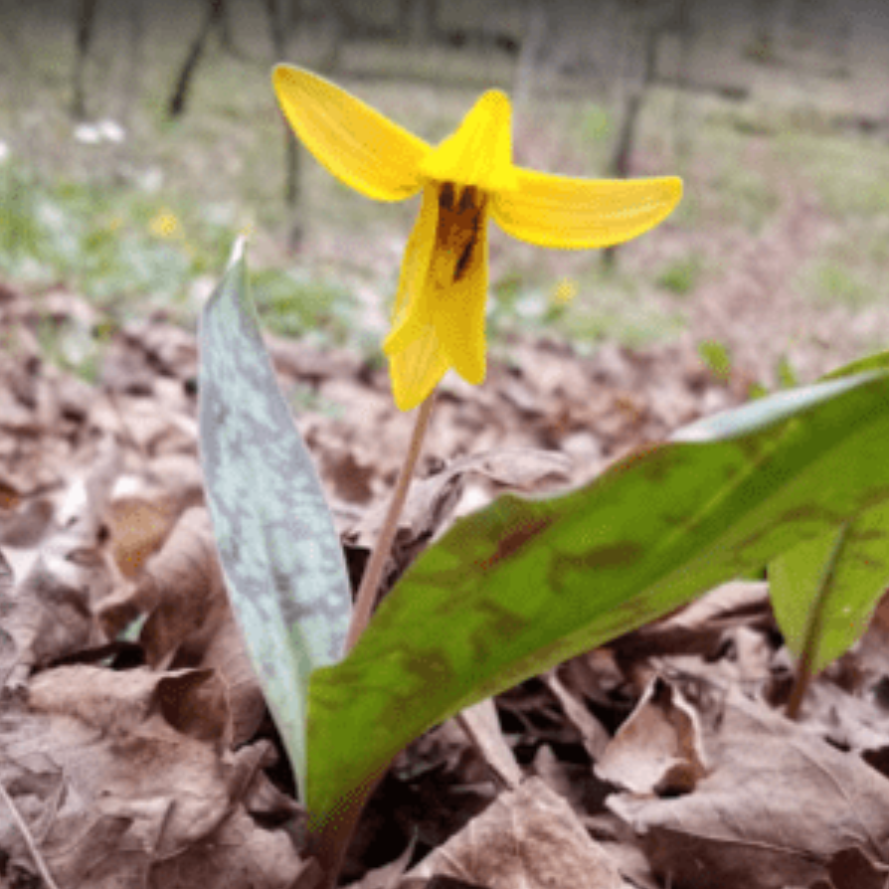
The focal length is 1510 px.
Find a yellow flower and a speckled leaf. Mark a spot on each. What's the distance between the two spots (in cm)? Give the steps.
Yellow flower: pixel (457, 216), depth ≈ 20.9 cm
Speckled leaf: pixel (619, 553), depth ≈ 17.9 cm
Offset across the image ≈ 4.9 cm
Depth offset = 20.9 - 17.9 = 3.0 cm
Total distance = √(offset across the image² + depth offset²) = √(4.9² + 3.0²) = 5.7 cm
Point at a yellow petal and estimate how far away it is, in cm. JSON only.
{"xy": [416, 317], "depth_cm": 21.1}
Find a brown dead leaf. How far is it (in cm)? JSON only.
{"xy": [768, 809], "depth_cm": 23.9}
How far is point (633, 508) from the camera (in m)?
0.175
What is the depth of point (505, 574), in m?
0.182
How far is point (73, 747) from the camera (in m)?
0.237
